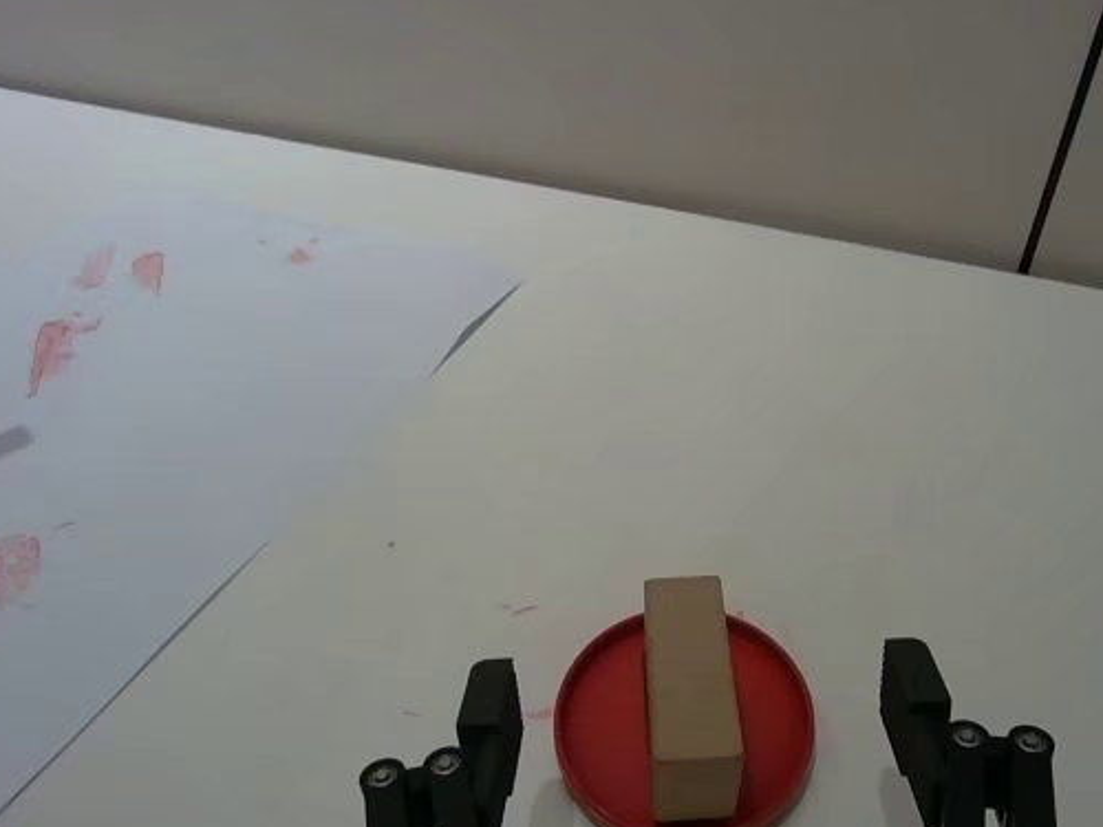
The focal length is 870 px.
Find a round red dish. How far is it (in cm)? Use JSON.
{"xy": [603, 733], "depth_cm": 21.5}
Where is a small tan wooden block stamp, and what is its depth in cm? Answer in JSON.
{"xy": [693, 695], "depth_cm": 19.1}
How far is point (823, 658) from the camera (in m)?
0.24
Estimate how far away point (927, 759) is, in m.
0.16
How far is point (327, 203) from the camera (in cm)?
40.8
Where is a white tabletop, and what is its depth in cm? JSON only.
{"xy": [859, 409], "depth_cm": 31.4}
